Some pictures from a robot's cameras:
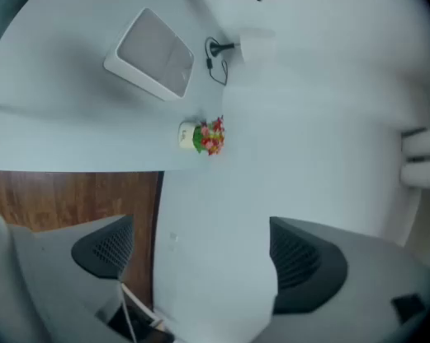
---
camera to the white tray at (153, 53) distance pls 9 inches
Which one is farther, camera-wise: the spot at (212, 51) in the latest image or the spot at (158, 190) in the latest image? the spot at (158, 190) in the latest image
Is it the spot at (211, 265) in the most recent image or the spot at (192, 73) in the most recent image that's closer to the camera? the spot at (192, 73) in the most recent image
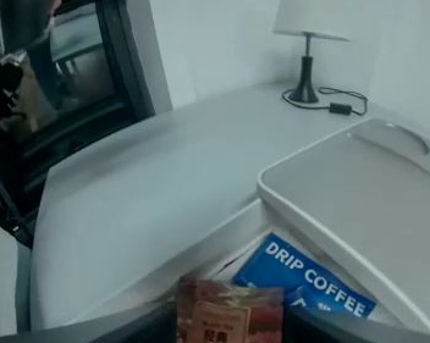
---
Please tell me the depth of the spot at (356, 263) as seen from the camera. 3 inches
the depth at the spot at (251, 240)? 6 inches
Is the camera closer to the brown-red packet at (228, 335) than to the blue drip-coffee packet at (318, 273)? yes
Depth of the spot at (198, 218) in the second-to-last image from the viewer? 46 inches
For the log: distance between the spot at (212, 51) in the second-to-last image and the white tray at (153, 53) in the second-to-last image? 21 inches
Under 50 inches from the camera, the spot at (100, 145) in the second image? yes
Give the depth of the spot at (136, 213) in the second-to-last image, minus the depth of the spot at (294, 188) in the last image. 42 inches
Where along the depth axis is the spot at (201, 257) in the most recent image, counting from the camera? 5 inches
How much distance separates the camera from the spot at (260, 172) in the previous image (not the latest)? 38 inches
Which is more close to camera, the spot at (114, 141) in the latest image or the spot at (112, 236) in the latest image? the spot at (112, 236) in the latest image
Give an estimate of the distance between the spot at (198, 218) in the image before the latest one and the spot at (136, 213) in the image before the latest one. 27 inches
